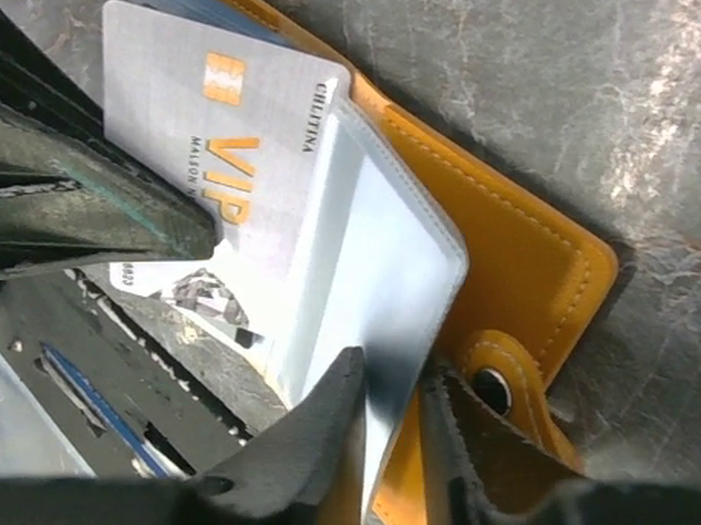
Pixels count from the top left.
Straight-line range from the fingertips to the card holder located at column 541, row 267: 1.7 in.
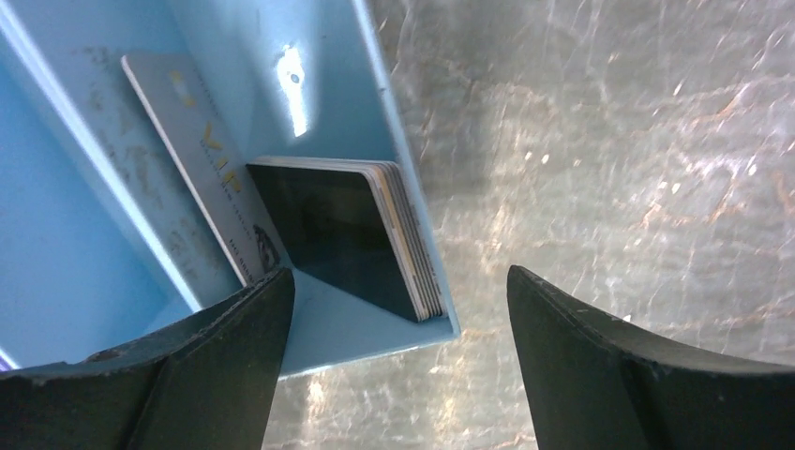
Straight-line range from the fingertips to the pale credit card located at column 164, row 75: 4.2 in.
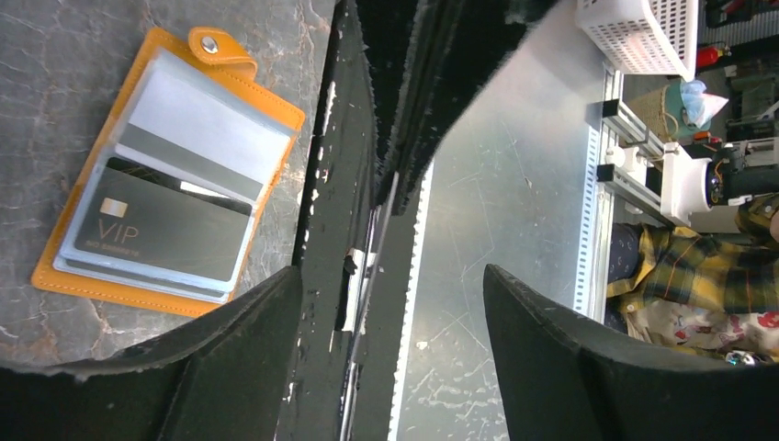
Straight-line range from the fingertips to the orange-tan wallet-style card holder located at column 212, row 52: 7.1 in.
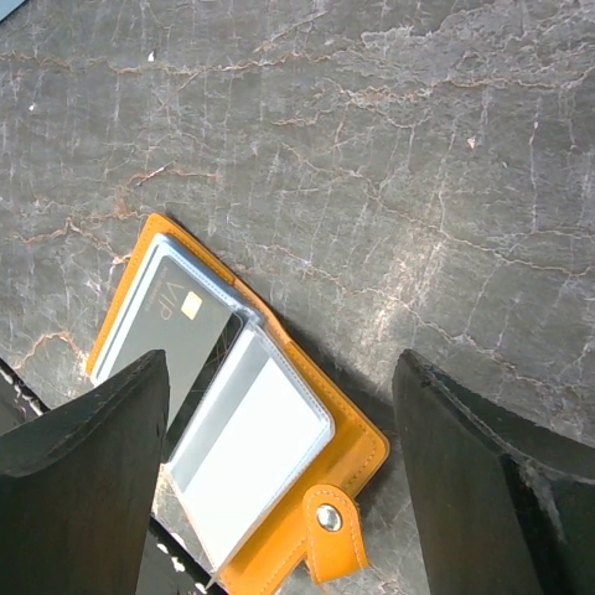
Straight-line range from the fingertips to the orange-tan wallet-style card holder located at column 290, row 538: 3.6 in.
